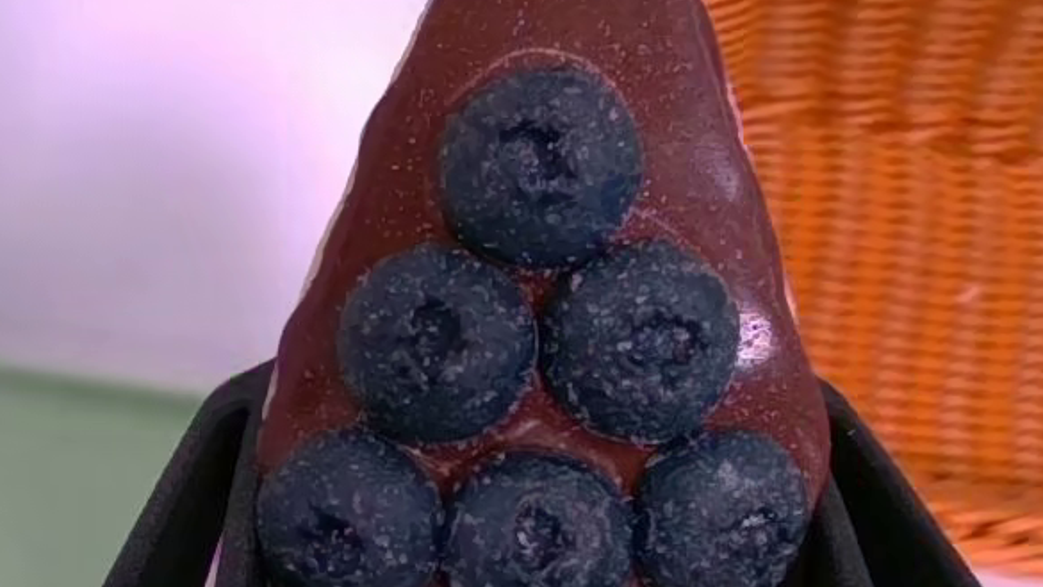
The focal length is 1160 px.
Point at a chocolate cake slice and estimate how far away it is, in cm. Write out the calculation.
Pixel: (548, 432)
Endpoints: (309, 283), (783, 283)
Apparent size = 783 - 309 = 474 px
True size ~ 4.3 cm
Distance from the camera = focal length * true size / apparent size = 1160 * 4.3 / 474 = 10.5 cm
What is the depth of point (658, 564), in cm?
10.2
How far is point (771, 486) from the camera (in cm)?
10.0
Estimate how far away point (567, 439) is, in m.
0.103
